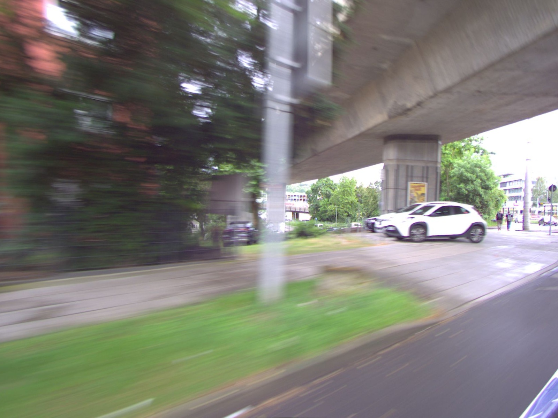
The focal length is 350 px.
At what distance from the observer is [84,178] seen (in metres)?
6.36

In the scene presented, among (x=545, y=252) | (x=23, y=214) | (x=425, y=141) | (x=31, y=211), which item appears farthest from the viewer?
(x=425, y=141)

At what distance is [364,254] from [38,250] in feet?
23.3

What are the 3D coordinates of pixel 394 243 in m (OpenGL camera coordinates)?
(4.00, -1.16, -11.91)

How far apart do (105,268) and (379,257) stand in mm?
6198

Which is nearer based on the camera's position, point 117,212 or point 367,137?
point 117,212

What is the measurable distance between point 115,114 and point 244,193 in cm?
2095

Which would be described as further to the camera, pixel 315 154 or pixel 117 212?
pixel 315 154

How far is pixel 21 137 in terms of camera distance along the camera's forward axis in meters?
6.74

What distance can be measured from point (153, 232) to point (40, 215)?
6.75ft

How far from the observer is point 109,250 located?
22.1ft

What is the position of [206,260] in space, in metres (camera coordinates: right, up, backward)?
(-1.61, -1.11, -7.82)

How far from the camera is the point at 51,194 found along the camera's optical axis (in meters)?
6.37

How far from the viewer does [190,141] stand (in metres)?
6.88

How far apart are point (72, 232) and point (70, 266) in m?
0.80

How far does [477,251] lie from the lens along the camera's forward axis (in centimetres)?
1029

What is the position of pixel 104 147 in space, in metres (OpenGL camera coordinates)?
(-3.19, 1.09, -6.44)

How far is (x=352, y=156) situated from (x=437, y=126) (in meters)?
14.6

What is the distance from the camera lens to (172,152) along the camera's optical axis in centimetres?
737

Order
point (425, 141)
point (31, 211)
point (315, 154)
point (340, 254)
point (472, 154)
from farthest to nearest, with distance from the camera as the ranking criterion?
point (472, 154)
point (315, 154)
point (425, 141)
point (340, 254)
point (31, 211)

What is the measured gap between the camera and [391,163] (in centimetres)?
2373

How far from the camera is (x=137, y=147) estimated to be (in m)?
6.73

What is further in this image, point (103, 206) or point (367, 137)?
point (367, 137)
